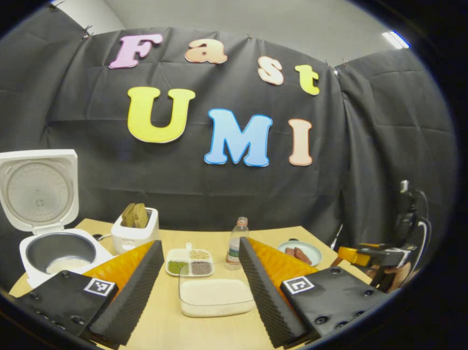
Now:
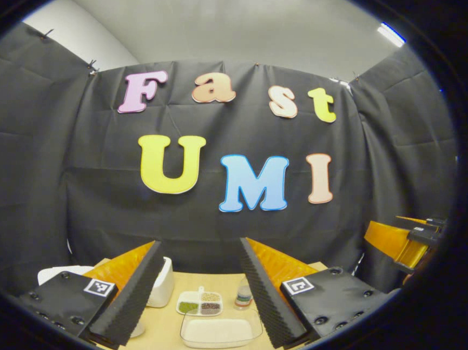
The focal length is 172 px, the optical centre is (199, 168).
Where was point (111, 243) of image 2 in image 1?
[92, 200]
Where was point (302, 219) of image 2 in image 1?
[283, 179]
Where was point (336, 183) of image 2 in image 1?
[315, 149]
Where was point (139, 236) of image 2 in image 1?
[121, 190]
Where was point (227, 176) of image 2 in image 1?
[213, 128]
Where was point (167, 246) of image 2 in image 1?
[151, 199]
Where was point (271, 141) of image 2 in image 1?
[257, 102]
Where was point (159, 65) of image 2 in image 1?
[155, 30]
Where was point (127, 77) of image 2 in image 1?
[122, 38]
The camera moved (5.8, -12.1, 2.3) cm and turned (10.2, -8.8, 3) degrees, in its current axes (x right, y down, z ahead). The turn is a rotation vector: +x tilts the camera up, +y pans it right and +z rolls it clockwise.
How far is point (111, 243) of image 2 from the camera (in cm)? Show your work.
In image 1: (92, 200)
Lens distortion: too large to triangulate
Depth by eye ~ 80.9 cm
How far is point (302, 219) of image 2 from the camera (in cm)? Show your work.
In image 1: (283, 179)
Lens distortion: too large to triangulate
Depth by eye ~ 74.6 cm
